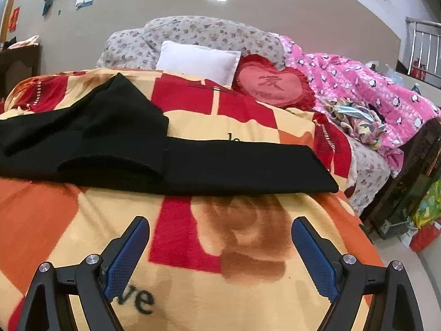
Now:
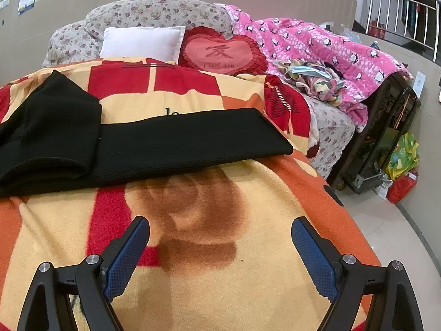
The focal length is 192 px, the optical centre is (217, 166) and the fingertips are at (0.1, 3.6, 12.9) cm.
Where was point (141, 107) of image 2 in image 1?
[205, 127]
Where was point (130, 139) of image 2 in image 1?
[198, 156]
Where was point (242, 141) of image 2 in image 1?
[297, 175]
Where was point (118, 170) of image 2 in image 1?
[188, 183]
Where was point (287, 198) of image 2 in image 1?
[331, 230]
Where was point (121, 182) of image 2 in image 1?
[188, 194]
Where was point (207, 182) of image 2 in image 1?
[265, 207]
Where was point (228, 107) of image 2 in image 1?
[284, 142]
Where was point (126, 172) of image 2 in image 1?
[195, 186]
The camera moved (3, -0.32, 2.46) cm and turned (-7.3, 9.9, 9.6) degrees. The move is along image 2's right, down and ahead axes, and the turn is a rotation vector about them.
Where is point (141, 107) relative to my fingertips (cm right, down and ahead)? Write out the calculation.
Same point in image 1: (205, 127)
Lens distortion: too large to triangulate
Depth ≈ 25.2 cm
Right of the camera ≈ -10.9 cm
Down from the camera ≈ -8.5 cm
From the fingertips = (right, down, depth) - fingertips = (-10.9, -8.5, 25.2) - (0.1, 3.6, 12.9) = (-11.0, -12.1, 12.3) cm
Between the fingers? no
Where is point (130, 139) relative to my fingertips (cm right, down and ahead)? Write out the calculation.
Same point in image 1: (198, 156)
Lens distortion: too large to triangulate
Depth ≈ 19.6 cm
Right of the camera ≈ -9.5 cm
Down from the camera ≈ -3.0 cm
From the fingertips = (right, down, depth) - fingertips = (-9.5, -3.0, 19.6) - (0.1, 3.6, 12.9) = (-9.6, -6.6, 6.7) cm
Between the fingers? no
